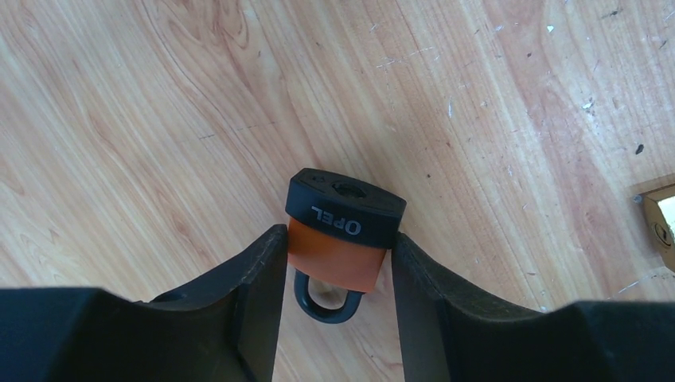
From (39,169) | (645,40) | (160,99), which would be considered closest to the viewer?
(645,40)

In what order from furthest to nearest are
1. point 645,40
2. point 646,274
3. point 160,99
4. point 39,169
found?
point 39,169 → point 160,99 → point 646,274 → point 645,40

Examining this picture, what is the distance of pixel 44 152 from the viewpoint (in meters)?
0.186

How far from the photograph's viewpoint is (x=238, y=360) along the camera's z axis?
75 millimetres

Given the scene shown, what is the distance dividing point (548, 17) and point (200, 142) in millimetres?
147

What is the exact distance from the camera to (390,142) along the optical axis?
0.139 meters

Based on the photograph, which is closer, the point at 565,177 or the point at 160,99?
the point at 565,177

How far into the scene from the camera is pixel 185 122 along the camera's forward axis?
159mm

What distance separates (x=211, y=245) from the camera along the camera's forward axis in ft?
0.589

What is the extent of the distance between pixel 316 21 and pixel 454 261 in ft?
0.372

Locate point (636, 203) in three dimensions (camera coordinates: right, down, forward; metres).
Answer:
(0.107, 0.003, 0.125)

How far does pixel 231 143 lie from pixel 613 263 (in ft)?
0.547

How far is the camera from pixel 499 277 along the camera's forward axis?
147 mm

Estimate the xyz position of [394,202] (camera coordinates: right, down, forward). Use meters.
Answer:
(0.020, 0.003, 0.136)

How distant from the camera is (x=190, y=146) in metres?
0.163

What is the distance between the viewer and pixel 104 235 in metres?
0.196

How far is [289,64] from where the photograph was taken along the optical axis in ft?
0.455

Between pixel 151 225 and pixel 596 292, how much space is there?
0.701 ft

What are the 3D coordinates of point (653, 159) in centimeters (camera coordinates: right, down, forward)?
(10.9, -1.2, 11.9)

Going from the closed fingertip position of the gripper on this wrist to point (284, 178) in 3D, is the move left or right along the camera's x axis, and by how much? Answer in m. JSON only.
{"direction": "left", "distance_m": 0.026}

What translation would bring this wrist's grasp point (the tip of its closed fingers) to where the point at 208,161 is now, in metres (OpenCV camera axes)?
(-0.064, -0.034, 0.013)

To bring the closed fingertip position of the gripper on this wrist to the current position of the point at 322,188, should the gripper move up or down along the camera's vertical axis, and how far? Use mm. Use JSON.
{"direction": "up", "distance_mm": 21}

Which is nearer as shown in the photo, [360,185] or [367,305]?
[360,185]

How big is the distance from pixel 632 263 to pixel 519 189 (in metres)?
0.052

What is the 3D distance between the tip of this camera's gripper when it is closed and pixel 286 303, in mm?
57

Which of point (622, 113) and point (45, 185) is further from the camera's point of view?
point (45, 185)

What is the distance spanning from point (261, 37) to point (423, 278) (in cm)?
11.1
